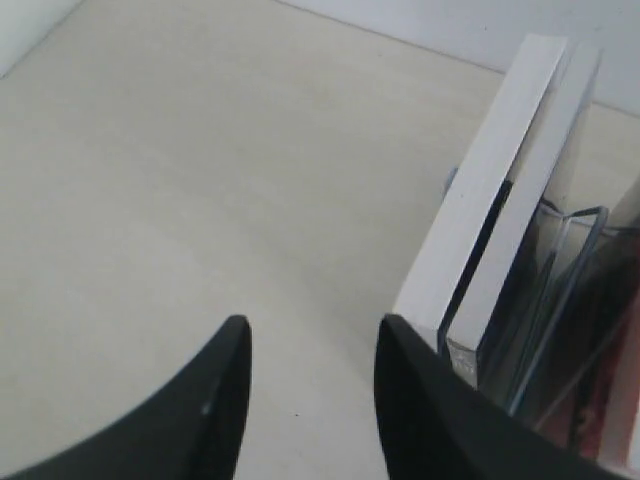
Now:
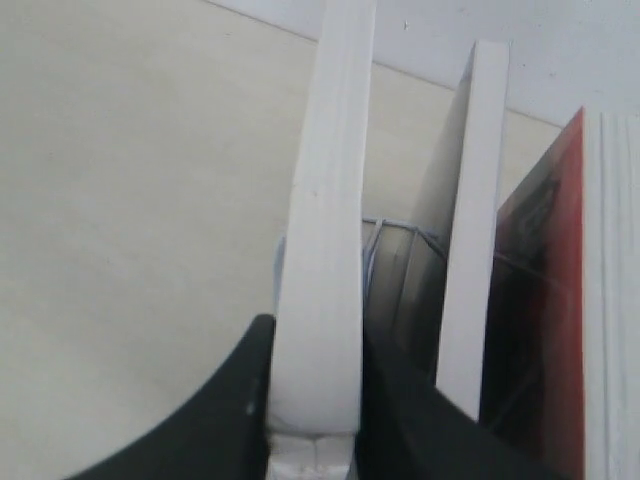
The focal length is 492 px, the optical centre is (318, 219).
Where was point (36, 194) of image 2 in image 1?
[229, 180]
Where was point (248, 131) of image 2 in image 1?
[396, 134]
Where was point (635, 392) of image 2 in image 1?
out of view
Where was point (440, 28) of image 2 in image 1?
[579, 42]
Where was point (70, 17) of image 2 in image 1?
[255, 44]
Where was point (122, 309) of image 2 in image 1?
[291, 271]
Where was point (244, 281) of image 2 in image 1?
[389, 256]
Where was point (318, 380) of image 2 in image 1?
moved
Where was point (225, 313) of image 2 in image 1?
[373, 281]
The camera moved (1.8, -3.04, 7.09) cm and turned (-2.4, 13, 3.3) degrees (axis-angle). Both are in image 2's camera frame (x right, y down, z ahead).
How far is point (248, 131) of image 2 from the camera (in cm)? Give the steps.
Match in image 1: (396, 134)
Lens distortion: small
Corrected for the turn = (396, 134) rotated by (2.4, -13, -3.3) degrees = (278, 112)
Shift in x = 278 - 248 = 30 px
Pixels from centre = 278 - 318 = -40 px
Depth = (focal length * move right - pixels from centre * move ahead) / shift = (492 * 1.8 - (-40) * 7.09) / 30 = (885.6 - (-283.6)) / 30 = 1169.2 / 30 = 39.0 cm
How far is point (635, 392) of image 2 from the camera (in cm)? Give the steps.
Match in image 1: out of view, so can't triangulate
Depth by eye ≈ 11.0 cm
